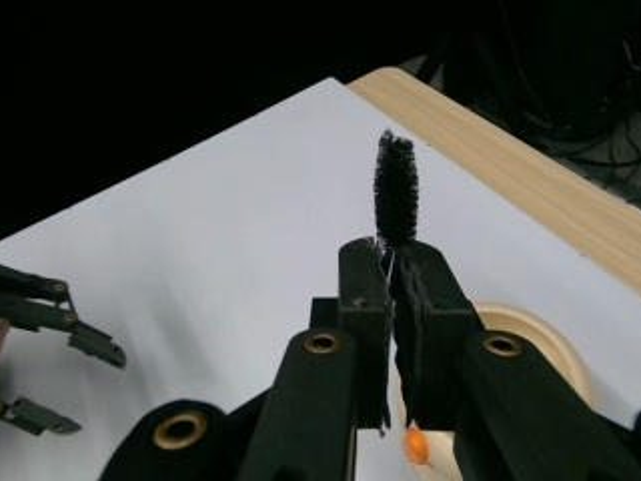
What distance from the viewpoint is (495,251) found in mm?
378

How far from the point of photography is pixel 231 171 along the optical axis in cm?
51.9

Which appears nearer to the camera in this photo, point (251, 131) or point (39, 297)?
point (39, 297)

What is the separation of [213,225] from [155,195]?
3.94 inches

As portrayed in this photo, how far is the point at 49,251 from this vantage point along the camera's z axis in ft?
1.62

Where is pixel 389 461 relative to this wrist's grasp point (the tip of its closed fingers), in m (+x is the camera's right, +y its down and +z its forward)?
(0.033, 0.144, 0.182)

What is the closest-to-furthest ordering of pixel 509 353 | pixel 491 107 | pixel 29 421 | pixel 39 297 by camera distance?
pixel 509 353
pixel 29 421
pixel 39 297
pixel 491 107

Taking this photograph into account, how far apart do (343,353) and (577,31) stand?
4.635 ft

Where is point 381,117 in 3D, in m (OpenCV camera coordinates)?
(0.075, -0.150, 0.525)

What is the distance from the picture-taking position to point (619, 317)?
0.33m

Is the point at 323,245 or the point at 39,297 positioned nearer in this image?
the point at 39,297

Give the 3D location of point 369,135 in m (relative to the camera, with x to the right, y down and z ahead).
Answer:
(0.058, -0.123, 0.508)

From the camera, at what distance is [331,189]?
1.533ft

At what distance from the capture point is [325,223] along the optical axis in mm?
438

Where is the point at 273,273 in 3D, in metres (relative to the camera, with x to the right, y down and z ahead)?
(-0.044, 0.031, 0.414)

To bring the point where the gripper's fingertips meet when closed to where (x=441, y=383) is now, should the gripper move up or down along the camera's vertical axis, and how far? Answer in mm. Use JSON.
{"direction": "down", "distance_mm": 19}

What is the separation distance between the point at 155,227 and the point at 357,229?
22.5cm

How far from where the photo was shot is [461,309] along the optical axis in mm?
75

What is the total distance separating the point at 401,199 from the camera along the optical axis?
0.10 metres

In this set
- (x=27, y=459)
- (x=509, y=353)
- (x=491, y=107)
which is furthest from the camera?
(x=491, y=107)

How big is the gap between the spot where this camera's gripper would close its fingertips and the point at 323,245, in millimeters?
310

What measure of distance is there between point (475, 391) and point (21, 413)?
29.2 centimetres

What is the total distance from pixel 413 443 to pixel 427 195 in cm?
27.0

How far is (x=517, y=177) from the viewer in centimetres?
45.7

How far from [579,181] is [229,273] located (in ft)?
1.21

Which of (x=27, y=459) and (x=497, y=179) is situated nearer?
(x=27, y=459)

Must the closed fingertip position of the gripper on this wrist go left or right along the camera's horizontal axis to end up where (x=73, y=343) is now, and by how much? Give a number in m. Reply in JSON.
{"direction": "left", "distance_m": 0.178}
